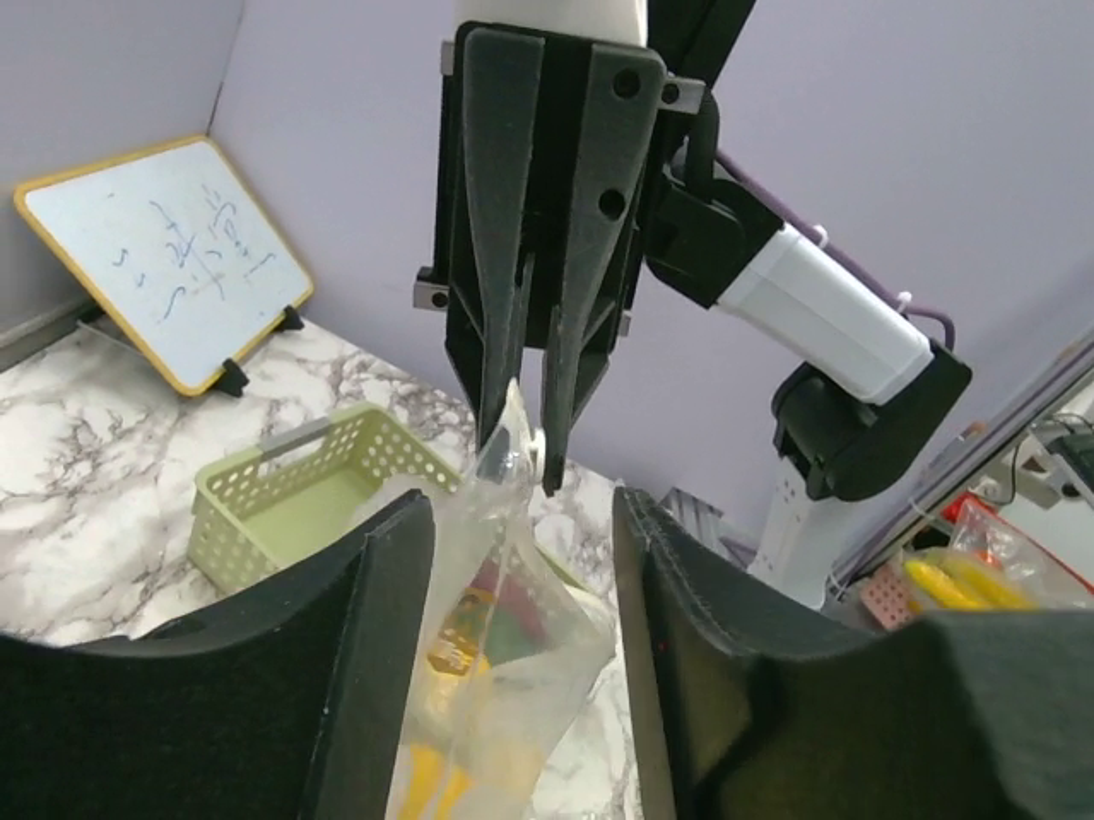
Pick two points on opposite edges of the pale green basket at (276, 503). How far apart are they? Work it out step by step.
Physical span: about 21.6 cm
Edge pixels: (189, 544), (416, 437)
Apparent span = sqrt((416 - 189)^2 + (544 - 437)^2) = 251 px
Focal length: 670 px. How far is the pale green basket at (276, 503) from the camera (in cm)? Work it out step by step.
Distance from the camera = focal length * physical span / apparent span = 670 * 21.6 / 251 = 57.7 cm
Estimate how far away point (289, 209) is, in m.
0.826
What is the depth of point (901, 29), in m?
0.655
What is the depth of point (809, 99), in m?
0.694
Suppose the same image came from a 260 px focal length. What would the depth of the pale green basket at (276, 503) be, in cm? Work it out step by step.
Distance from the camera = focal length * physical span / apparent span = 260 * 21.6 / 251 = 22.4 cm
